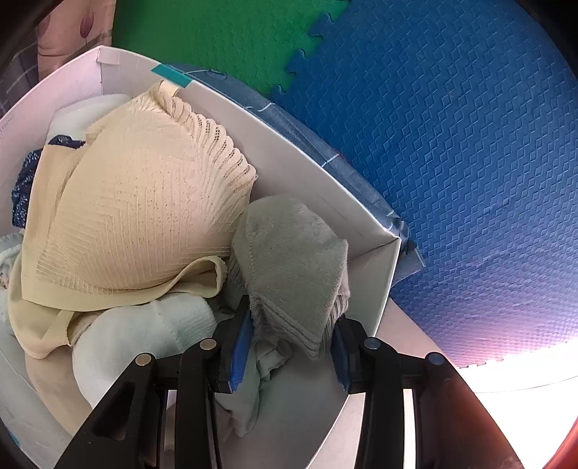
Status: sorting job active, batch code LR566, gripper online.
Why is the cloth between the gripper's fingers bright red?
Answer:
It isn't red; the cloth between the fingers is grey.
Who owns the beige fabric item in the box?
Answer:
I can't tell from the photo who owns it.
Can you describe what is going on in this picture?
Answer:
A black two-fingered gripper is reaching into a white box of cloth items and has its fingers around a bunched grey one. Beige and white fabric pieces lie beside it in the box. Green and blue textured foam mats are visible beyond the box.
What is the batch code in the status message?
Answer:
LR566
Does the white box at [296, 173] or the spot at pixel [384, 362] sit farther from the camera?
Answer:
white box at [296, 173]
